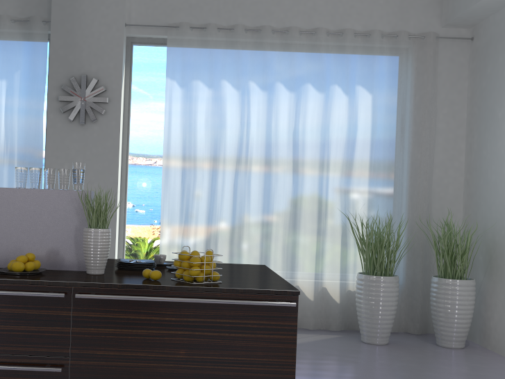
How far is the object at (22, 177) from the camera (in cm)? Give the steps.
Edge pixels: (21, 166), (21, 188)
Physical size ≈ 12.2 cm
Size in the image = 188 - 166 = 22 px
Focal length ≈ 620 px
Distance from the camera = focal length · physical size / size in the image = 620 · 12.2 / 22 = 343.8 cm
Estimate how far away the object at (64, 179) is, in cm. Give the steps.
Edge pixels: (65, 168), (62, 189)
Physical size ≈ 12.0 cm
Size in the image = √((65 - 62)² + (189 - 168)²) = 21 px
Distance from the camera = focal length · physical size / size in the image = 620 · 12.0 / 21 = 354.3 cm
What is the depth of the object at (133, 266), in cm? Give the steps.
Edge pixels: (116, 266), (156, 267)
Physical size ≈ 23.7 cm
Size in the image = √((156 - 116)² + (267 - 266)²) = 40 px
Distance from the camera = focal length · physical size / size in the image = 620 · 23.7 / 40 = 367.4 cm
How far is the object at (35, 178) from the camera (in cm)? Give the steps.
Edge pixels: (35, 167), (35, 188)
Physical size ≈ 11.9 cm
Size in the image = 188 - 167 = 21 px
Distance from the camera = focal length · physical size / size in the image = 620 · 11.9 / 21 = 351.3 cm
